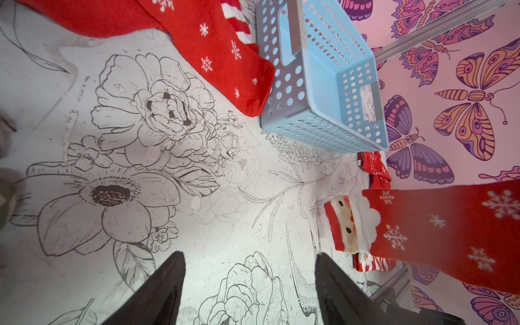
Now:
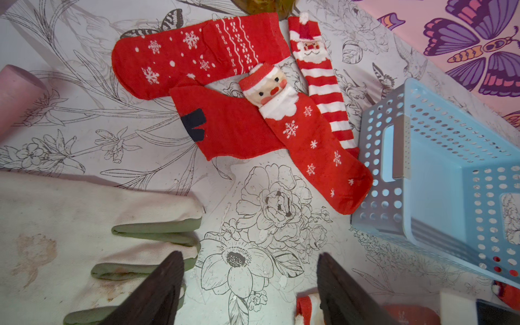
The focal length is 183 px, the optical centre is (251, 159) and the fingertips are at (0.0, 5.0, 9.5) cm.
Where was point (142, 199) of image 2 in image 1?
out of view
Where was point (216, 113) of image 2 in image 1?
out of view
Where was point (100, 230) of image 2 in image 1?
out of view
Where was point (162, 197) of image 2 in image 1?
out of view
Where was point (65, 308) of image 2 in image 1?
out of view
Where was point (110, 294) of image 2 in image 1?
out of view
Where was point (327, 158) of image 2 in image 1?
[223, 48]
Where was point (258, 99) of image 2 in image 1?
out of view
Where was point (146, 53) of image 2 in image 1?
out of view
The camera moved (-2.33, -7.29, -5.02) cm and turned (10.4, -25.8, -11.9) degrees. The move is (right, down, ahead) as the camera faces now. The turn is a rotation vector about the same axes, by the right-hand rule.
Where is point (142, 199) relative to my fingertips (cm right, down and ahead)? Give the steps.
In image 1: out of view, so can't triangulate
Depth by eye ≈ 19.1 cm
Right of the camera ≈ -11.3 cm
Down from the camera ≈ 3.9 cm
From the fingertips = (right, down, depth) - fingertips = (-11.3, 3.9, 19.1) - (0.0, 5.0, 9.5) = (-11.3, -1.1, 9.6) cm
Between the fingers? no
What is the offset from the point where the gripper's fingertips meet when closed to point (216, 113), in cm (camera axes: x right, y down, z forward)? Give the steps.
In image 1: out of view, so can't triangulate
Depth by eye ≈ 21.3 cm
Right of the camera ≈ -4.0 cm
Down from the camera ≈ -5.1 cm
From the fingertips = (right, down, depth) - fingertips = (-4.0, -5.1, 21.3) - (0.0, 5.0, 9.5) = (-4.0, -10.1, 11.8) cm
Between the fingers? no
